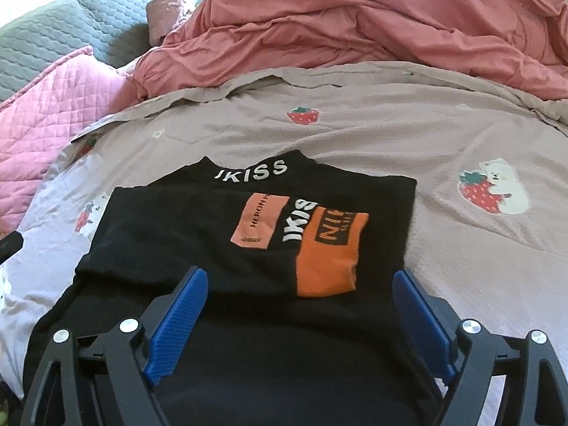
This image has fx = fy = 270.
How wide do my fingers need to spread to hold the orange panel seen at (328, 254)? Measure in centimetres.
5.1 centimetres.
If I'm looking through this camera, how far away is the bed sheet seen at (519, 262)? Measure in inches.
7.1 inches.
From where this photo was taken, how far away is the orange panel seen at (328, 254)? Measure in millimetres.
218 millimetres.
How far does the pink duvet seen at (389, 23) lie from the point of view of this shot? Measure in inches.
17.3 inches.
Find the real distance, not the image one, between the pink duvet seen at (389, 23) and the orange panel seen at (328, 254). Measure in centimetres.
49.3 centimetres.
